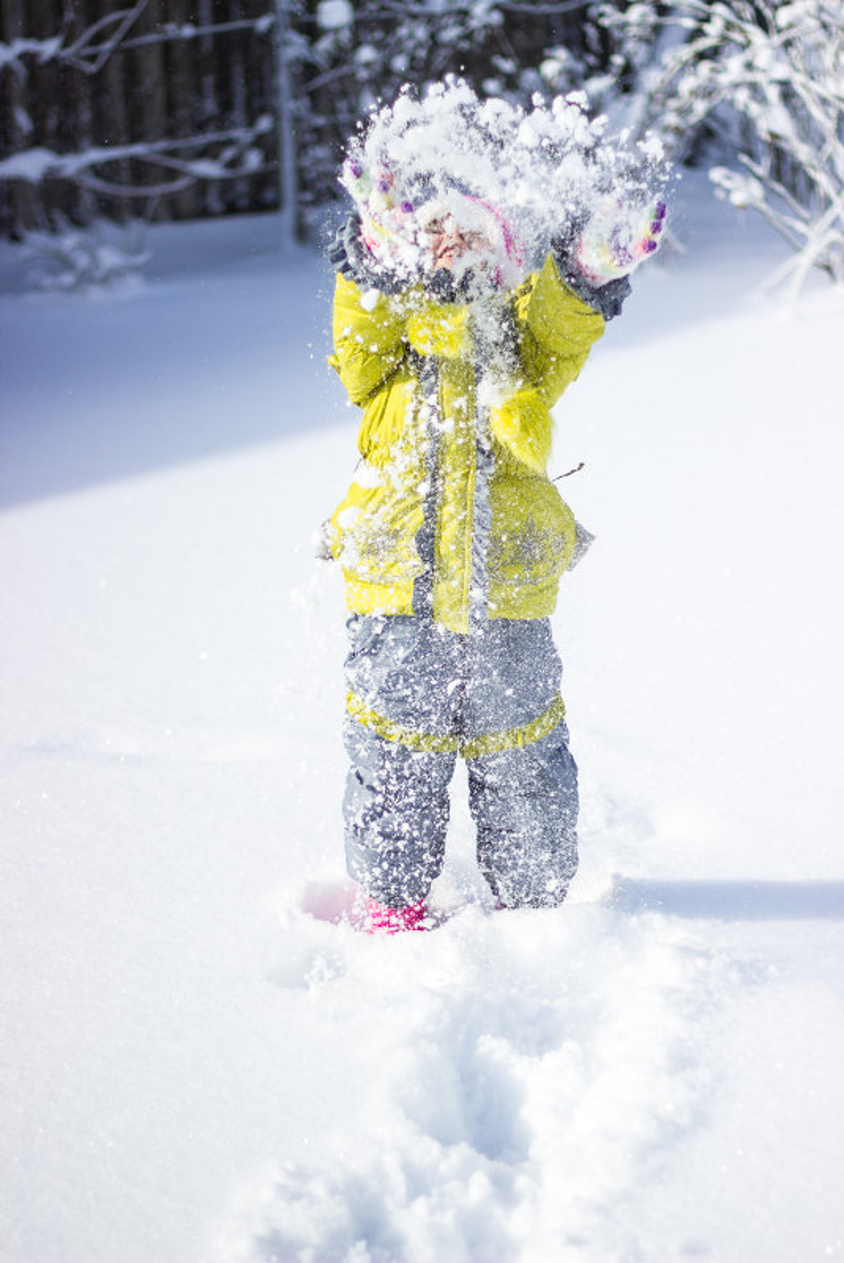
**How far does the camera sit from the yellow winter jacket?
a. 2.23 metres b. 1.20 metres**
a

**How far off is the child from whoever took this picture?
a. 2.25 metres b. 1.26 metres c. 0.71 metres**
a

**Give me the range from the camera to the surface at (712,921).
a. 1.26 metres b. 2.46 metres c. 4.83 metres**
b

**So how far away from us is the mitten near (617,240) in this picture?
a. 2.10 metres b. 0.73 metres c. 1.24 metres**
a

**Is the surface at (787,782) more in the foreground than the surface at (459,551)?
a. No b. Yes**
a

